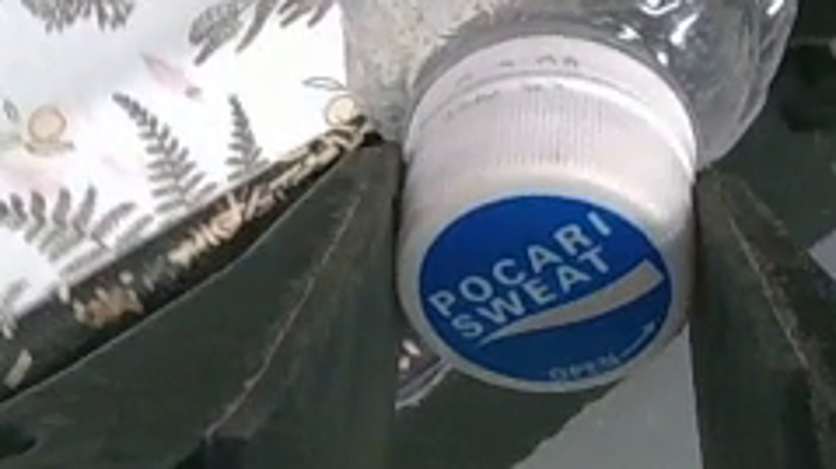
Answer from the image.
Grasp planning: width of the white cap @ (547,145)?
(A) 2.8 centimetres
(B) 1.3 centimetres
(A) 2.8 centimetres
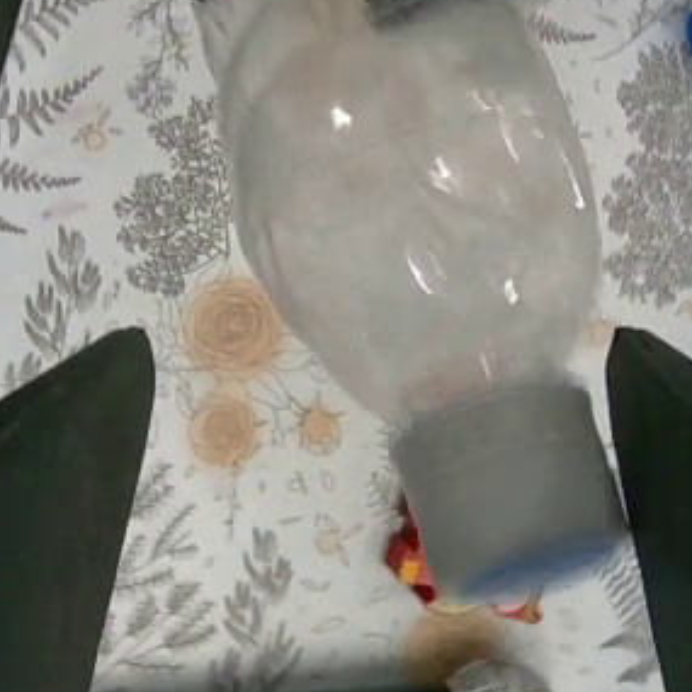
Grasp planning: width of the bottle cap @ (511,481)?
2.8 centimetres
